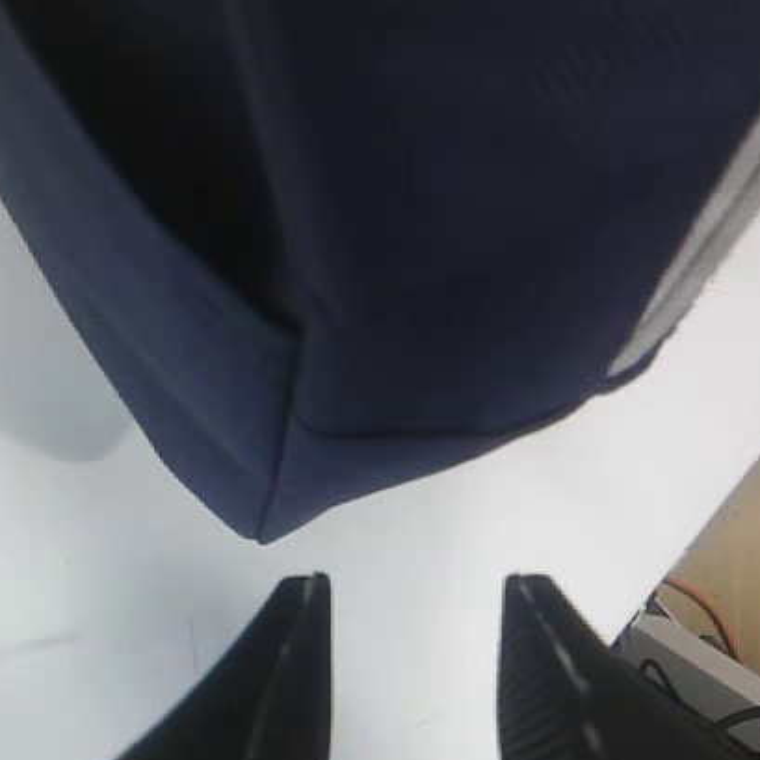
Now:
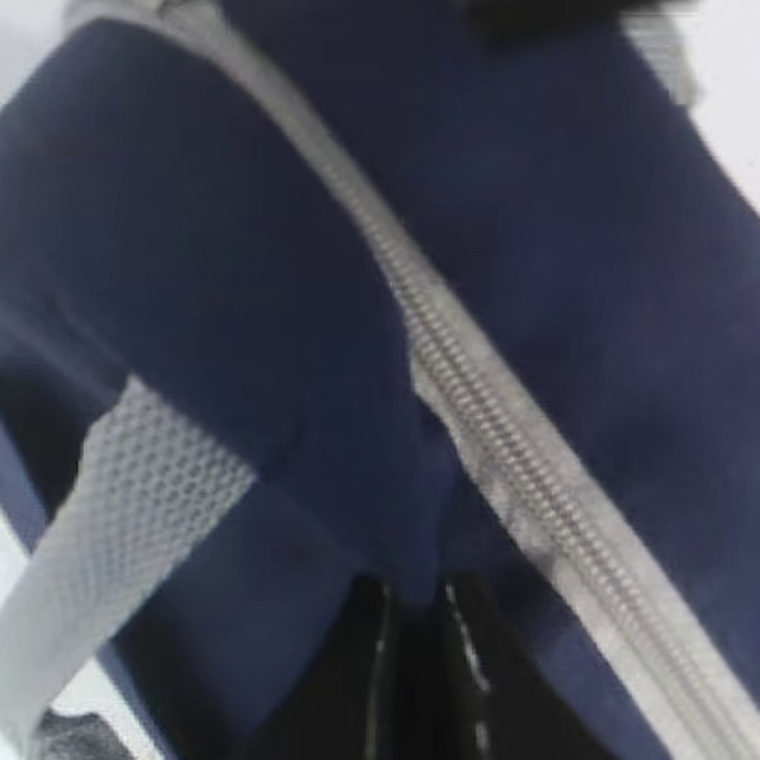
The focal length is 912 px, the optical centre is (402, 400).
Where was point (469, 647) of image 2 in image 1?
on the gripper
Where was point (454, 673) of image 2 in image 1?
on the gripper
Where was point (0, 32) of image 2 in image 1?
out of view
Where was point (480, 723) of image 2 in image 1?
on the gripper
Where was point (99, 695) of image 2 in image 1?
out of view
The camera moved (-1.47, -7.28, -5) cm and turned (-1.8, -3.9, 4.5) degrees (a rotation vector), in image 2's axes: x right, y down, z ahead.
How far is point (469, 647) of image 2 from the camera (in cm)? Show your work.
In image 1: it moves with the camera, so can't triangulate
Depth by eye ≈ 9.5 cm
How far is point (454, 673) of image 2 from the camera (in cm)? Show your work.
In image 1: it moves with the camera, so can't triangulate
Depth by eye ≈ 9.3 cm
